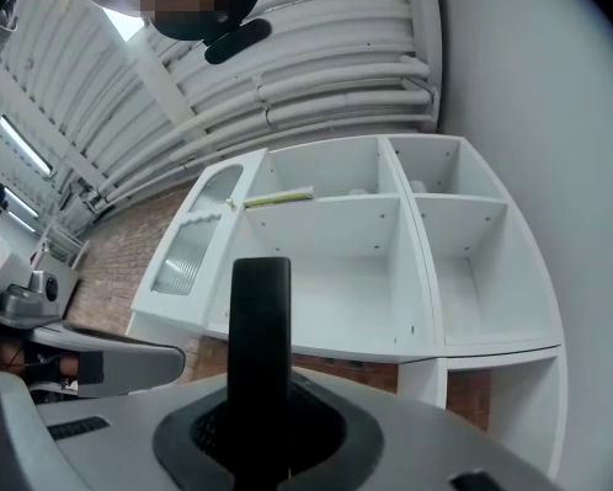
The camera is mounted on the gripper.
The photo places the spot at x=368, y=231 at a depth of 19.9 inches.
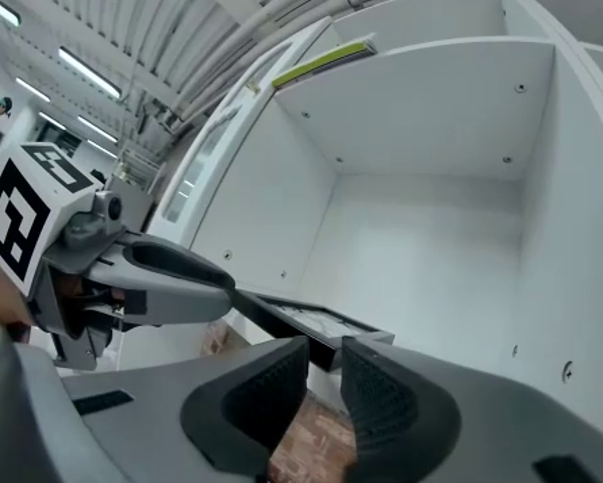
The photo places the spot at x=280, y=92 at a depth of 11.5 inches.
